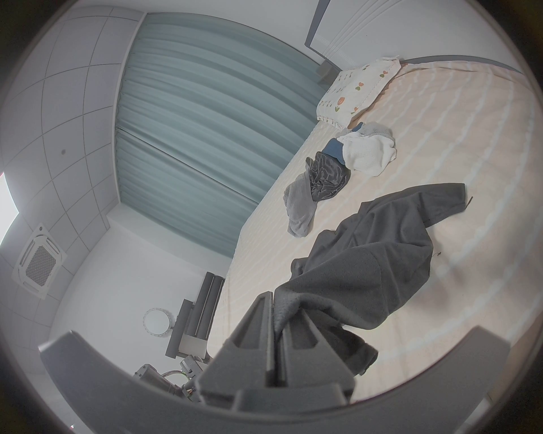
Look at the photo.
Of the point at (263, 204) and the point at (329, 238), the one farther from the camera is the point at (263, 204).
The distance from the camera to the point at (139, 229) is 223 centimeters.
The point at (162, 164) appears at a camera distance of 168 centimeters.
The point at (275, 114) lies at roughly 127 centimeters from the camera.
Of the point at (212, 148) and the point at (209, 267), the one with the larger depth is the point at (209, 267).
The direct distance between the point at (329, 238) and the point at (275, 114) works out to 140 centimeters.
The direct distance between the point at (162, 164) and the point at (212, 148) works out to 84 centimeters.
